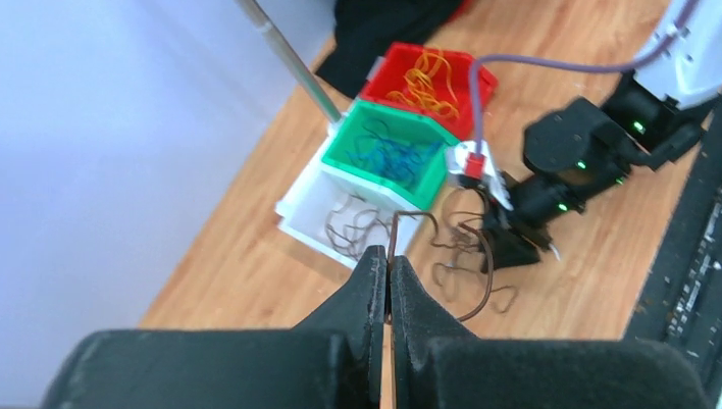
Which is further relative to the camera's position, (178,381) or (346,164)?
(346,164)

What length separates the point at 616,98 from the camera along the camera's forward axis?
1.330 feet

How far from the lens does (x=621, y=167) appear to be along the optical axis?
1.332ft

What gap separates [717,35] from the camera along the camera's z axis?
312 mm

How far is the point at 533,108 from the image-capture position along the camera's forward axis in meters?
0.655

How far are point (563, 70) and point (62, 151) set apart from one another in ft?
2.436

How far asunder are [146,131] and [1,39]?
205 millimetres

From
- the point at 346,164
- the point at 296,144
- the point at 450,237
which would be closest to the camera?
the point at 450,237

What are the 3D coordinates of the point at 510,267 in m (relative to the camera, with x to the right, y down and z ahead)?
(0.198, 0.083, 0.570)

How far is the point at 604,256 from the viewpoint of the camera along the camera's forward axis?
0.525 meters

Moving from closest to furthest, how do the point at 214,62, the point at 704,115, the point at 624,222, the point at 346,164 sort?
the point at 704,115 → the point at 624,222 → the point at 346,164 → the point at 214,62

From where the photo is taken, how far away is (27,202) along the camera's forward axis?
2.055ft

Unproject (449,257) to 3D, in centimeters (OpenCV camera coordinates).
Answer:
(12.5, 7.4, 61.3)

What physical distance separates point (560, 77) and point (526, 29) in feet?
0.406

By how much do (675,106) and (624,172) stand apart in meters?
0.076

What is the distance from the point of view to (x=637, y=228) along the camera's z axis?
0.521m

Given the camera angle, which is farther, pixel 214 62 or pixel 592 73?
pixel 214 62

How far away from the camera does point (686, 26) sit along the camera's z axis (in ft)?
1.062

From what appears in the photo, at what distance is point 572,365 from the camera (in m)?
0.032

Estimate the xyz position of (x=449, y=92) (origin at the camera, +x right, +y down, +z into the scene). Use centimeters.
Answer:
(14.5, -18.3, 71.2)

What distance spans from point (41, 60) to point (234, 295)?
0.423m

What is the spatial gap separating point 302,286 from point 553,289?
0.372 metres
